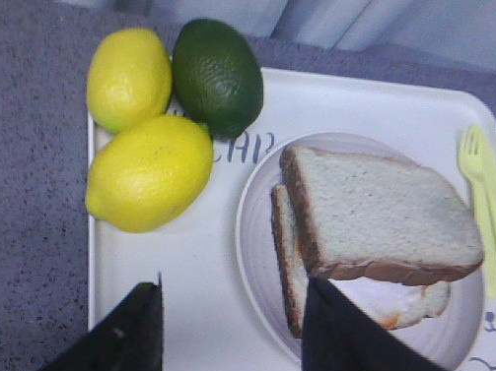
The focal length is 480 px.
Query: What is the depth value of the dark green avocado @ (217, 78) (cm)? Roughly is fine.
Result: Close to 33 cm.
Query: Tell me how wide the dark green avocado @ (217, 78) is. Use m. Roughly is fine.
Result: About 0.08 m across.
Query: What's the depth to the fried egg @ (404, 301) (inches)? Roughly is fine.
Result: It's about 14 in away.
